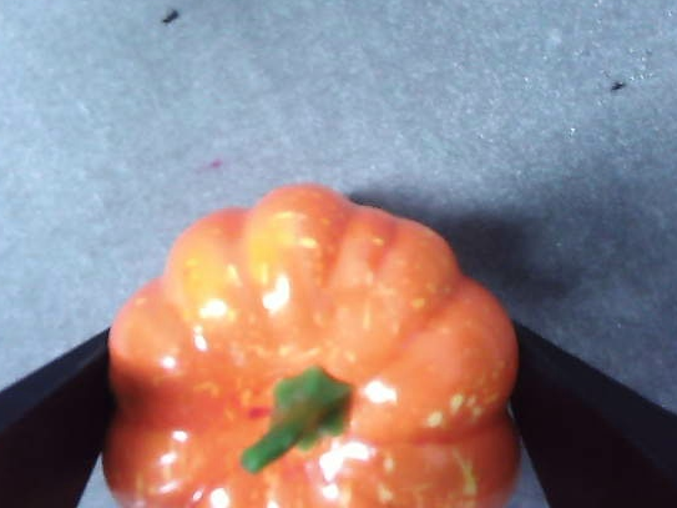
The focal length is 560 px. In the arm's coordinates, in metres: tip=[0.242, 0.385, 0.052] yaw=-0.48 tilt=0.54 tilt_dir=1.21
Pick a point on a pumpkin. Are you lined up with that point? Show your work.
Pumpkin: pixel (316, 271)
Going straight down, the gripper lands at: (317, 341)
Offset right in the image: about 0.001 m
Offset up in the image: about 0.014 m
Image right, in the arm's axes = (cos(yaw), sin(yaw)) = (cos(-0.48), sin(-0.48)) = (0.887, -0.462)
Image up, in the arm's axes = (-sin(yaw), cos(yaw)) = (0.462, 0.887)
Move = offset right * image right + offset up * image up = 0.001 * (0.887, -0.462) + 0.014 * (0.462, 0.887) = (0.007, 0.012) m
Goal = tip + move = (0.242, 0.385) + (0.007, 0.012) = (0.249, 0.397) m
Distance to move = sqrt(0.007^2 + 0.012^2) = 0.014 m
Lined up (within 0.02 m)? 0.014 < 0.02, so yes
